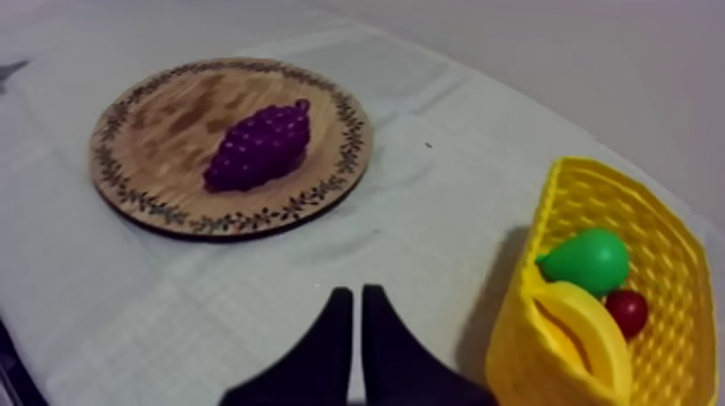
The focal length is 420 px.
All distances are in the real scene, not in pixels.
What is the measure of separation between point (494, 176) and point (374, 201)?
153 mm

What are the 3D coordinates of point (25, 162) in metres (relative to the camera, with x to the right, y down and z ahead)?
(-0.372, -0.045, 0.331)

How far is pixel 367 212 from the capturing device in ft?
1.25

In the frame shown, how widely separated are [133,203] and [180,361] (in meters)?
0.15

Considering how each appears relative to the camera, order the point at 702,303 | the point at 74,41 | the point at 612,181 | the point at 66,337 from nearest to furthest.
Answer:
the point at 66,337
the point at 702,303
the point at 612,181
the point at 74,41

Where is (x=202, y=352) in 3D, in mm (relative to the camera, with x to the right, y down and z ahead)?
(-118, 101, 257)

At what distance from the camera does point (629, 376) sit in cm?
27.2

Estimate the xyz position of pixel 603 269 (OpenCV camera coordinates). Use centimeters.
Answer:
(19.9, 5.6, 32.3)

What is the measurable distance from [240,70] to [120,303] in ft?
1.13

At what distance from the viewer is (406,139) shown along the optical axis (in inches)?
18.54

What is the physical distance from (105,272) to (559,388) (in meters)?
0.33

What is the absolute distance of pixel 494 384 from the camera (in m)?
0.26

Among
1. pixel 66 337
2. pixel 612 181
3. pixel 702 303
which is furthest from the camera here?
pixel 612 181

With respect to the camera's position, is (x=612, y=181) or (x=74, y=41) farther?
(x=74, y=41)

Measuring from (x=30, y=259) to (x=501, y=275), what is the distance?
41.5 centimetres

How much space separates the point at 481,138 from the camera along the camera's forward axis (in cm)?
51.0

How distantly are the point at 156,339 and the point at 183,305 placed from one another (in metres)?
0.03

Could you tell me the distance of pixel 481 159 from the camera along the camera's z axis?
0.48 metres

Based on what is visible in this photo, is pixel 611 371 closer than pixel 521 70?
Yes

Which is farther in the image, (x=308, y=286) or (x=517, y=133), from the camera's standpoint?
(x=517, y=133)

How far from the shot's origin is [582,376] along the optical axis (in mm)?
185

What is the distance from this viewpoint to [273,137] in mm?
359

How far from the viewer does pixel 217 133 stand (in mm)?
417
